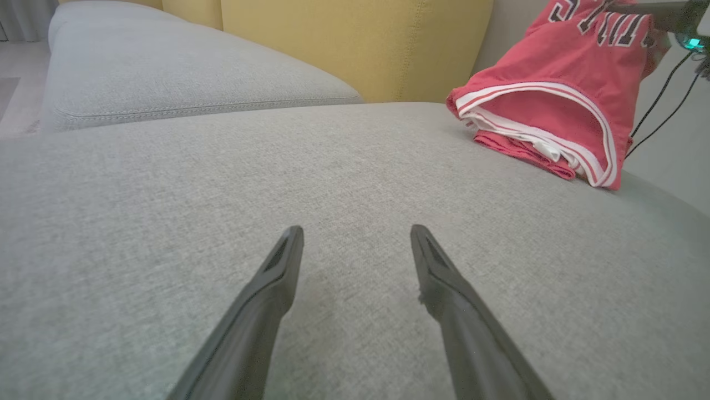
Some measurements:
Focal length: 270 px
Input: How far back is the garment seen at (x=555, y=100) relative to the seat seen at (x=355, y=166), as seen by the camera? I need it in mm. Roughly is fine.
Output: ~80 mm.
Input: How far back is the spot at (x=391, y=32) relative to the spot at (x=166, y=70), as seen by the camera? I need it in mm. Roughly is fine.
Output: ~154 mm.
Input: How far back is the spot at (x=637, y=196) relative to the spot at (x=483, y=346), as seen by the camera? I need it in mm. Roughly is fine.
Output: ~199 mm.
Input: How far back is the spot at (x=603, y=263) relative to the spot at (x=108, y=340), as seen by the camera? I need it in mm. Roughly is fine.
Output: ~78 mm.
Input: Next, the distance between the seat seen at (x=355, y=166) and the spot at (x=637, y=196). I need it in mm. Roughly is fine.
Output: ~292 mm.
